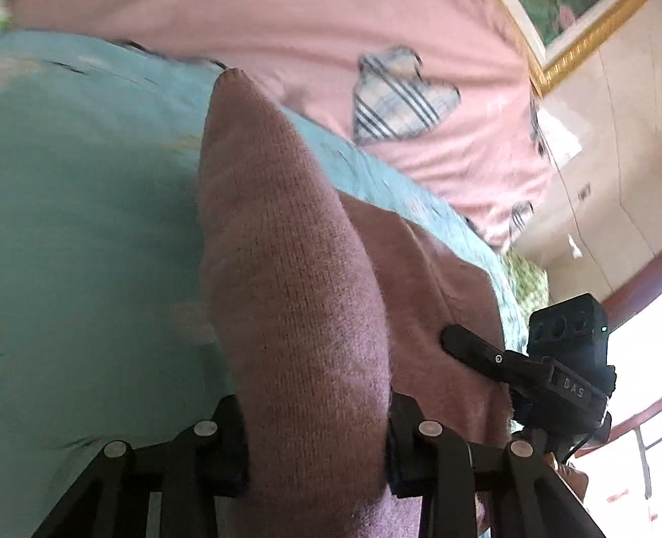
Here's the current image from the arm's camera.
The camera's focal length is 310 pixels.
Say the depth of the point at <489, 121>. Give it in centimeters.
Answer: 51.9
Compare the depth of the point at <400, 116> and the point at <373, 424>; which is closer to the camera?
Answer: point at <373, 424>
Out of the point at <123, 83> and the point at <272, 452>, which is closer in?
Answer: point at <272, 452>
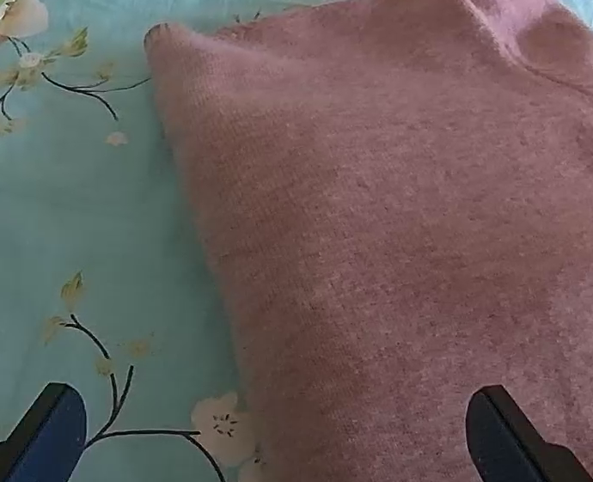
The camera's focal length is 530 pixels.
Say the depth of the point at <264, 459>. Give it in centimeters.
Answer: 16.0
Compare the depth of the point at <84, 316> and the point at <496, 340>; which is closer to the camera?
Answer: point at <496, 340>
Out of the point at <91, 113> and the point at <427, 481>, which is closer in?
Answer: point at <427, 481>
